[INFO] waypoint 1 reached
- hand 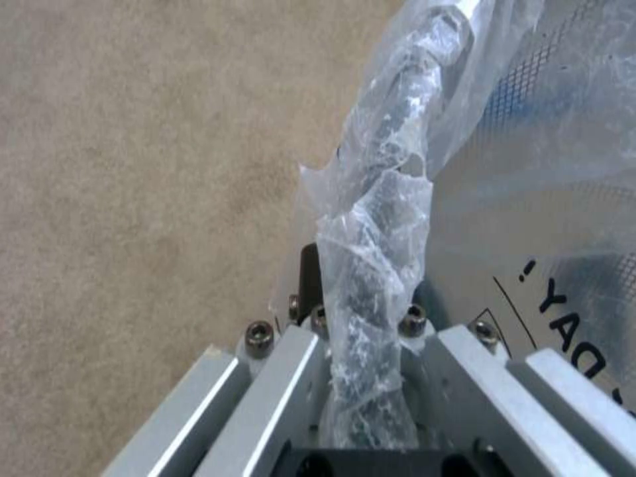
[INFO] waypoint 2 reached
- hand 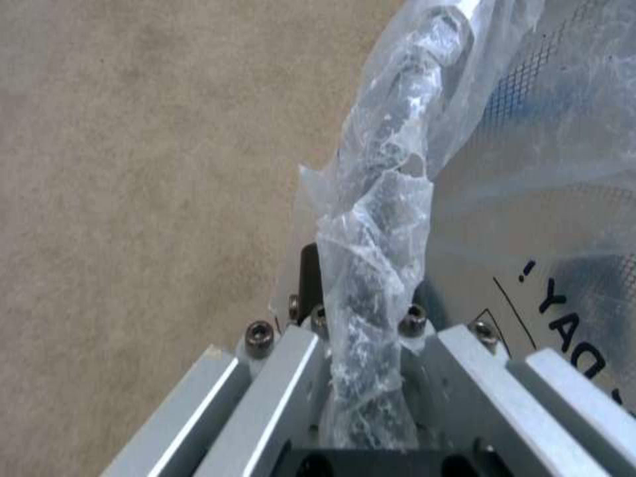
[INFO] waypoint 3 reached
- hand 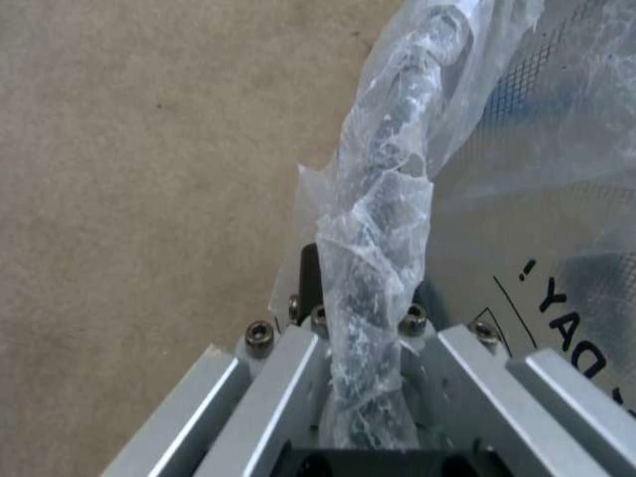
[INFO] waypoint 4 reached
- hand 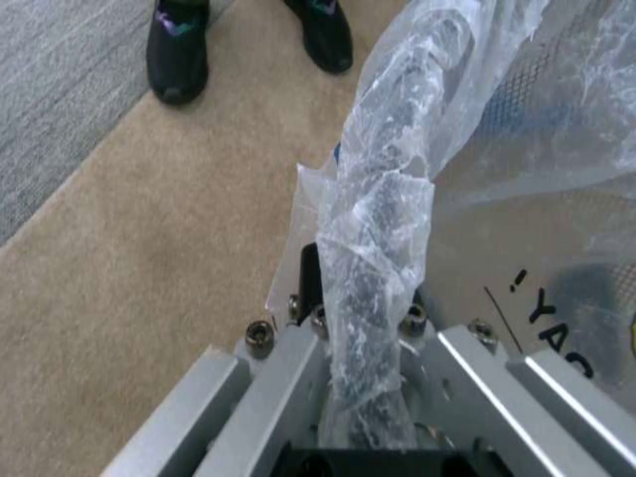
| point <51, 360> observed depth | 35.3 cm. |
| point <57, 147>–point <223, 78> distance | 26.7 cm. |
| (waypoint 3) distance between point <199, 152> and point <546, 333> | 43.0 cm. |
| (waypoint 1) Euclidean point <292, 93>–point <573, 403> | 49.5 cm. |
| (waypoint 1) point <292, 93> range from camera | 51.2 cm. |
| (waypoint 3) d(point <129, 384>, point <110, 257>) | 12.1 cm. |
